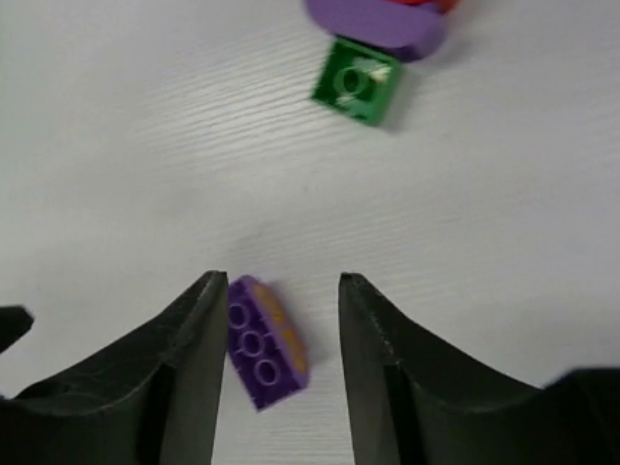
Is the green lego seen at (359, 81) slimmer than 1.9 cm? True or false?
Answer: false
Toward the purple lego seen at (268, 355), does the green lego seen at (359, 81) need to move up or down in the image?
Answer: down
